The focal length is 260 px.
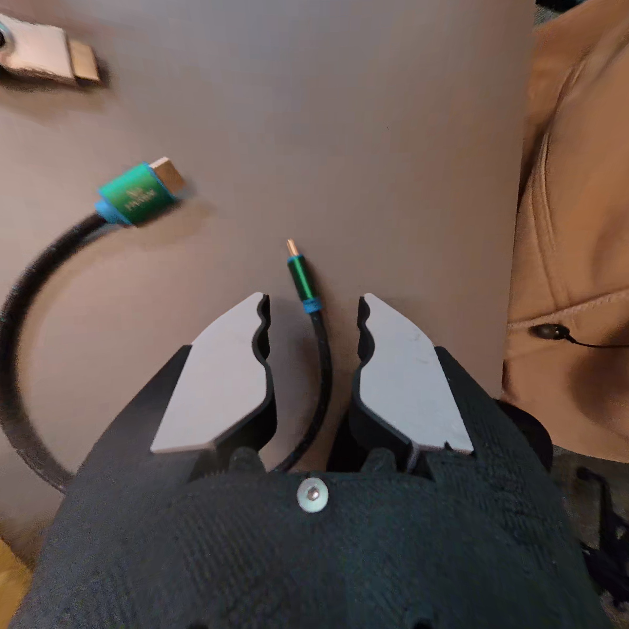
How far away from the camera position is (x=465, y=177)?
0.18 meters

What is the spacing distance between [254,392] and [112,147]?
15.1cm

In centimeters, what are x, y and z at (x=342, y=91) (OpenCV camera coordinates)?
(1.7, -13.4, 15.9)

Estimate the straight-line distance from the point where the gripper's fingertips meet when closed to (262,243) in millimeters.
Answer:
47

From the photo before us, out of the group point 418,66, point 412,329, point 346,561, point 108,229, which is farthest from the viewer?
point 418,66

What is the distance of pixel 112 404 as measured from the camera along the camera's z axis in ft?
0.49

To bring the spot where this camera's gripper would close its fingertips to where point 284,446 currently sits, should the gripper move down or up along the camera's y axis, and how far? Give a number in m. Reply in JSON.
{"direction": "down", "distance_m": 0.096}

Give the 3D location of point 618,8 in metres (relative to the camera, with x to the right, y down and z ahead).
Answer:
(0.225, -0.226, 0.195)

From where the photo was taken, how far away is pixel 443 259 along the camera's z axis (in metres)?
0.19

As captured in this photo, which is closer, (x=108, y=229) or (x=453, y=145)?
(x=108, y=229)

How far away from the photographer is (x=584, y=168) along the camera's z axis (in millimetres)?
169

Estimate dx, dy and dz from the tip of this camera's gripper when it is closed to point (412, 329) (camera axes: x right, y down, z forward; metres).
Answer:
(0.038, 0.015, -0.043)

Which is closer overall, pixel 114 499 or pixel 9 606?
pixel 114 499

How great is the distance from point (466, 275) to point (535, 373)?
111 mm

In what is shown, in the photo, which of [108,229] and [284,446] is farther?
[284,446]

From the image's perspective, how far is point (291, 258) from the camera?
14.7 centimetres

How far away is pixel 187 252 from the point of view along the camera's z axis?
0.15m

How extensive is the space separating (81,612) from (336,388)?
150 mm

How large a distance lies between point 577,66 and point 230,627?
1.076 feet

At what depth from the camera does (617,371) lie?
7.22 inches

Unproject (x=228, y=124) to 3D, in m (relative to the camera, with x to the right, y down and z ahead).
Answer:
(-0.048, -0.105, 0.147)

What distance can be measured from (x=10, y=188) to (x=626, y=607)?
2211mm

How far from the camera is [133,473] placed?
56mm

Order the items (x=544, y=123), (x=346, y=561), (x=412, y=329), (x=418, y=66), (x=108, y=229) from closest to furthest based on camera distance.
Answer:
1. (x=346, y=561)
2. (x=412, y=329)
3. (x=108, y=229)
4. (x=418, y=66)
5. (x=544, y=123)

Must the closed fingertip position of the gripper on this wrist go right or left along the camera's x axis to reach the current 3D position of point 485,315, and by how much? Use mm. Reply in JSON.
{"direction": "right", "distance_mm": 130}

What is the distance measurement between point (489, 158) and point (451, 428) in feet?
0.67

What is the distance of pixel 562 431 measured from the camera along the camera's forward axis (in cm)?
23.0
